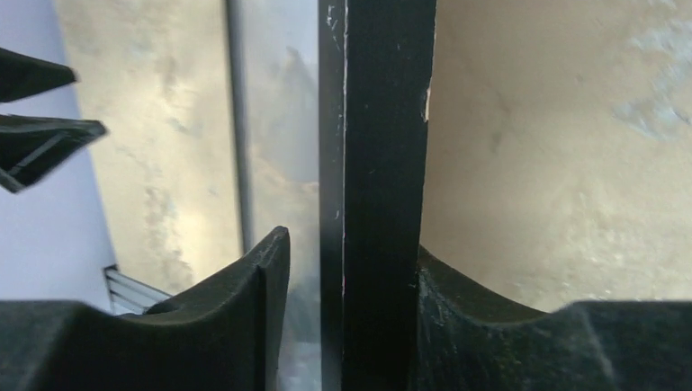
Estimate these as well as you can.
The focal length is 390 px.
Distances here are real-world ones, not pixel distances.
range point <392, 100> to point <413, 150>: 0.014 m
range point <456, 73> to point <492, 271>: 0.144 m
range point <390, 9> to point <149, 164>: 0.534 m
